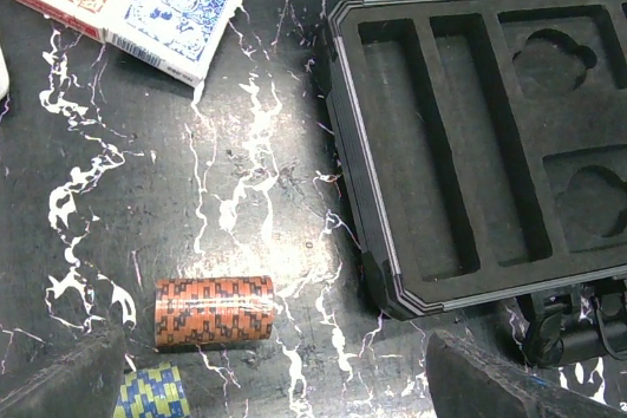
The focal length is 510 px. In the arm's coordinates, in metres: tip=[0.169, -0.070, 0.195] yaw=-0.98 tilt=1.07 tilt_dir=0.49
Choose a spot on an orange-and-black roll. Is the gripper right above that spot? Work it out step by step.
Orange-and-black roll: at (211, 311)
Where the gripper would land: (223, 357)
Gap right in the image ≈ -0.010 m
Gap up in the image ≈ 0.025 m
Image right, in the arm's axes = (cos(yaw), sin(yaw)) = (cos(-0.98), sin(-0.98)) = (0.557, -0.830)
Image up, in the arm's axes = (-sin(yaw), cos(yaw)) = (0.830, 0.557)
Move = gap right × image right + gap up × image up = -0.010 × (0.557, -0.830) + 0.025 × (0.830, 0.557) = (0.015, 0.022) m
Target = tip + move = (0.169, -0.070) + (0.015, 0.022) = (0.184, -0.048) m
Distance to move = √(0.015² + 0.022²) = 0.027 m
Lined up (within 0.02 m)? 0.027 ≥ 0.02, so no
